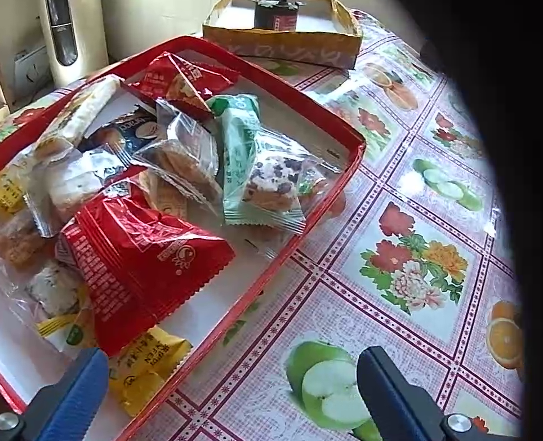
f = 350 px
Say the depth of pixel [245, 84]. No need to be exact.

0.30 m

I need to know which of the red-rimmed white tray at [214, 298] and the big red packet at [139, 259] is farther from the camera.

The red-rimmed white tray

Along the viewing direction, how far away is the yellow cardboard box at [292, 40]? No need to be exact.

0.36 m

I want to know how far the green packet at [241, 152] is from the camera. No need to be exact.

0.23 m

Estimate depth: pixel [58, 250]. No need to be exact.

0.16 m

How much distance separates the camera from pixel [243, 342]? No need to be exact.

0.19 m

How far into the scene is pixel [53, 6], counting from the camera? No need to be exact.

1.30 m

Pick the nearer of pixel [162, 419] and pixel [349, 64].

Pixel [162, 419]

